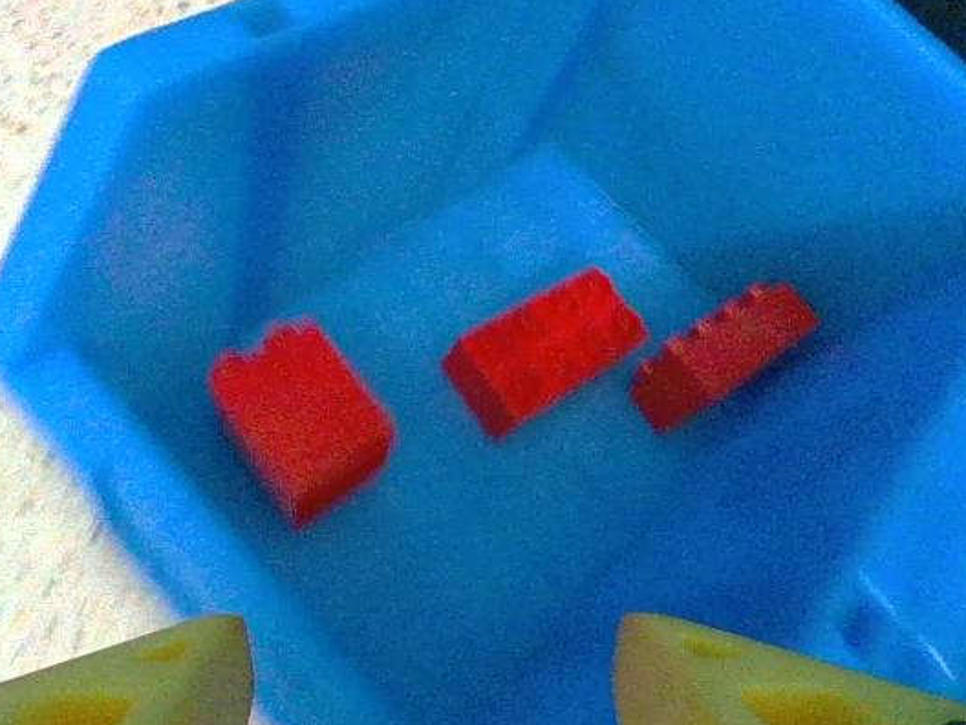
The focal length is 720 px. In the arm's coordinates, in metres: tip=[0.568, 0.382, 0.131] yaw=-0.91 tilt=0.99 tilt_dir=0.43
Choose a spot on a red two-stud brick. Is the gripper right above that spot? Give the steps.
Red two-stud brick: at (295, 405)
Where the gripper would land: (344, 688)
Error right in the image ≈ -0.011 m
Error up in the image ≈ 0.068 m
Image right, in the arm's axes = (cos(yaw), sin(yaw)) = (cos(-0.91), sin(-0.91)) = (0.614, -0.790)
Image up, in the arm's axes = (-sin(yaw), cos(yaw)) = (0.790, 0.614)
Move = error right × image right + error up × image up = -0.011 × (0.614, -0.790) + 0.068 × (0.790, 0.614) = (0.047, 0.050) m
New position = tip + move = (0.568, 0.382) + (0.047, 0.050) = (0.615, 0.432) m
Length of the move = √(0.047² + 0.050²) = 0.069 m
Lined up (within 0.02 m)? 0.069 ≥ 0.02, so no
